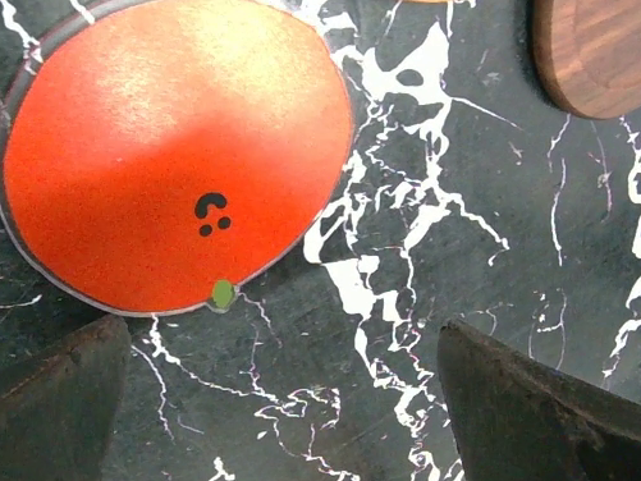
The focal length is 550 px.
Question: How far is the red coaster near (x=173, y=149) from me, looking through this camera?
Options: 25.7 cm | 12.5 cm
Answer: 12.5 cm

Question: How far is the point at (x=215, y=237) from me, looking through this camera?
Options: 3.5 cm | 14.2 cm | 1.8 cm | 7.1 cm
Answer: 14.2 cm

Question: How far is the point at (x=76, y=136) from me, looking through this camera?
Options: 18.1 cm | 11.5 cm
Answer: 11.5 cm

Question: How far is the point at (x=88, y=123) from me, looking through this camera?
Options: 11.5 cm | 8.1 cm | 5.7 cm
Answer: 11.5 cm

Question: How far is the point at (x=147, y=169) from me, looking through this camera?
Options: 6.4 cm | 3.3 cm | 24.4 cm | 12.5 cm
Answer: 12.5 cm

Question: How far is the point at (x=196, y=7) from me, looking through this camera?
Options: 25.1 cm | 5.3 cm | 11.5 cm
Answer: 11.5 cm

